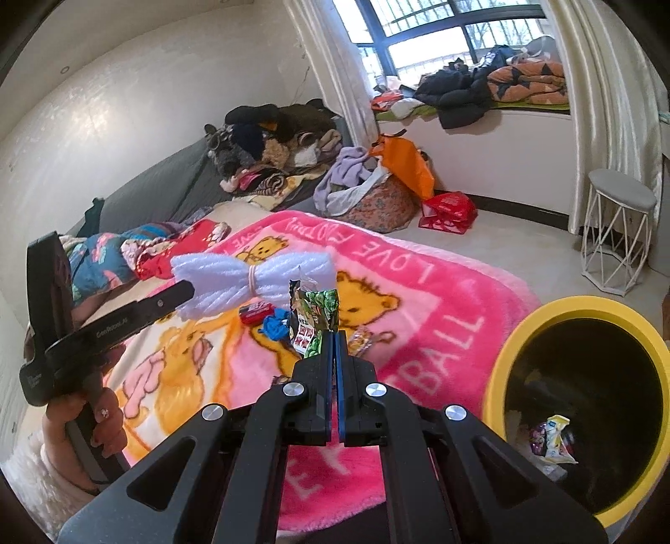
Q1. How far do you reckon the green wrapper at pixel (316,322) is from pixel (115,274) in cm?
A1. About 143.3 centimeters.

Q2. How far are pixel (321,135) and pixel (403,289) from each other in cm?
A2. About 168.6 centimeters.

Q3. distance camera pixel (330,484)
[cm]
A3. About 18.0 centimeters.

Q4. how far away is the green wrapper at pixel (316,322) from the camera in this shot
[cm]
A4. About 13.5 centimeters.

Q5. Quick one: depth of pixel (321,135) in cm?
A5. About 168.8 centimeters.

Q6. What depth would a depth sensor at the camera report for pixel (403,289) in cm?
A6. About 37.7 centimeters.

